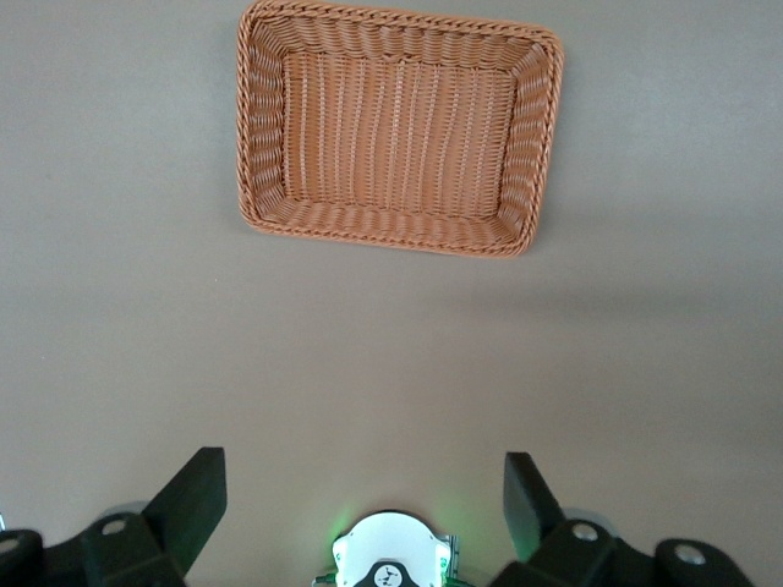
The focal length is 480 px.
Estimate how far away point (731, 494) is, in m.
0.70
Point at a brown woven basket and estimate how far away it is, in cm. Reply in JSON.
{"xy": [395, 129], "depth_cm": 57.4}
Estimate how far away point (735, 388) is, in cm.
65.2
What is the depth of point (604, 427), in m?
0.68
